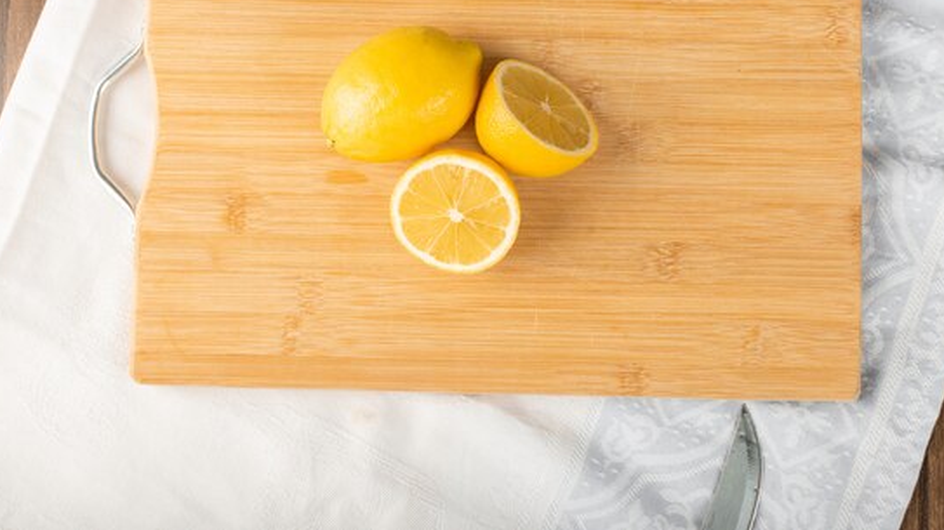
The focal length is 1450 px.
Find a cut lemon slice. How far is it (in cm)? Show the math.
Pixel: (456, 211)
Endpoints: (395, 188), (517, 231)
Apparent size = √((517 − 395)² + (231 − 188)²) = 129 px
Physical size ≈ 6.0 cm
Depth = focal length × physical size ÷ apparent size = 1450 × 6.0 ÷ 129 = 67.4 cm
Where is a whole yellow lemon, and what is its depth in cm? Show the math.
Pixel: (400, 94)
Endpoints: (325, 134), (480, 51)
Apparent size = √((480 − 325)² + (134 − 51)²) = 176 px
Physical size ≈ 8.0 cm
Depth = focal length × physical size ÷ apparent size = 1450 × 8.0 ÷ 176 = 65.9 cm
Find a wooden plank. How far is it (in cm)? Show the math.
Pixel: (583, 270)
Endpoints: (160, 134), (859, 150)
Apparent size = √((859 − 160)² + (150 − 134)²) = 699 px
Physical size ≈ 34.8 cm
Depth = focal length × physical size ÷ apparent size = 1450 × 34.8 ÷ 699 = 72.2 cm
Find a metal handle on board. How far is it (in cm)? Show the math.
Pixel: (96, 120)
Endpoints: (108, 188), (115, 63)
Apparent size = √((115 − 108)² + (188 − 63)²) = 125 px
Physical size ≈ 6.4 cm
Depth = focal length × physical size ÷ apparent size = 1450 × 6.4 ÷ 125 = 74.2 cm
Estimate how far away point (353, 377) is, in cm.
72.3
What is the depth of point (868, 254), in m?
0.75
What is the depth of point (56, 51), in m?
0.75
